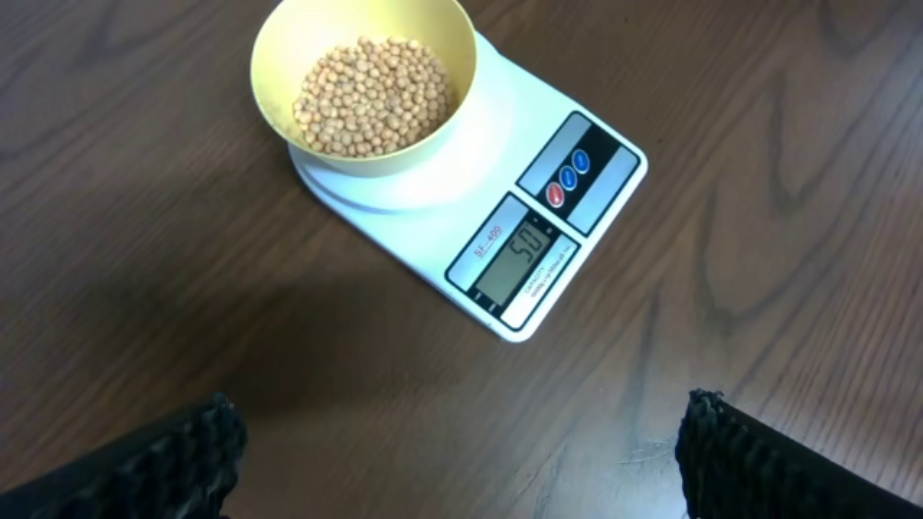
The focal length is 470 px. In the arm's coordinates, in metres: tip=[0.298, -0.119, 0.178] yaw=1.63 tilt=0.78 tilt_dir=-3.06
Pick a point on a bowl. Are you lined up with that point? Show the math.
Bowl: at (365, 84)
Going straight down, the gripper lands at: (469, 420)
Offset right in the image ≈ -0.062 m
Offset up in the image ≈ 0.191 m
Image right, in the arm's axes = (cos(yaw), sin(yaw)) = (cos(1.63), sin(1.63)) = (-0.059, 0.998)
Image up, in the arm's axes = (-sin(yaw), cos(yaw)) = (-0.998, -0.059)
Move = offset right × image right + offset up × image up = -0.062 × (-0.059, 0.998) + 0.191 × (-0.998, -0.059) = (-0.187, -0.073) m
Target = tip + move = (0.298, -0.119) + (-0.187, -0.073) = (0.111, -0.192) m
Length of the move = √((-0.187)² + (-0.073)²) = 0.201 m
Lined up (within 0.02 m)? 0.201 ≥ 0.02, so no
